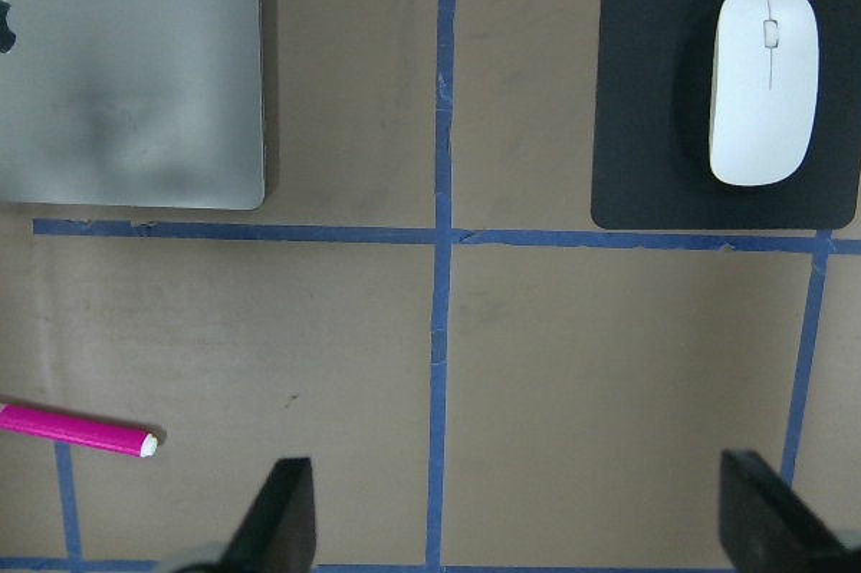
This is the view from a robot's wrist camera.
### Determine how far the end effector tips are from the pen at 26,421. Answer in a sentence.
The pen at 26,421 sits 16 in from the gripper's fingertips.

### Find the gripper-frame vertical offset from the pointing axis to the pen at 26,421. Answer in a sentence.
The TCP, moving up or down in gripper coordinates to center on the pen at 26,421, needs to go 4 in down.

